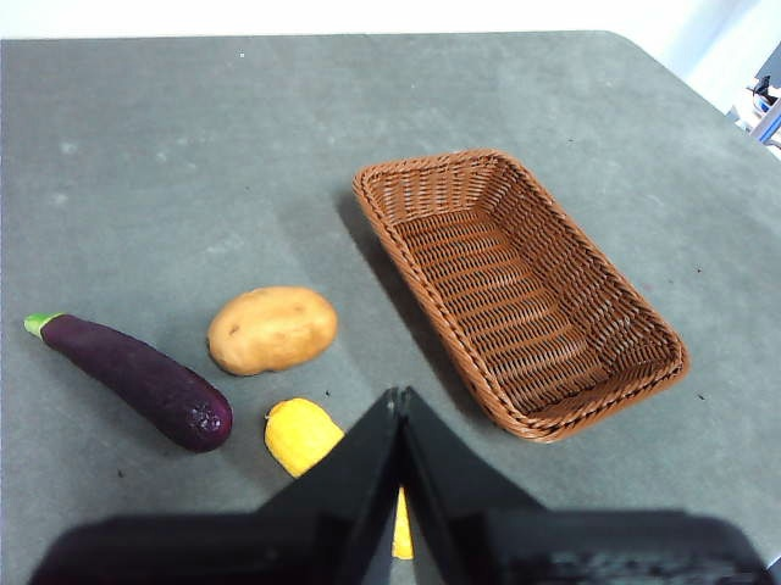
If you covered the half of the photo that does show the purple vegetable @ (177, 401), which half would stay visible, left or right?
right
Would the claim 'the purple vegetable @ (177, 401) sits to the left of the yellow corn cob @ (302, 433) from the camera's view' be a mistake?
no
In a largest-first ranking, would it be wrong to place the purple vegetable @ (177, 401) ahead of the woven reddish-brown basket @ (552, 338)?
yes
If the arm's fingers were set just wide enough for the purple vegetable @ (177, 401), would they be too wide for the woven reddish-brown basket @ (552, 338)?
no
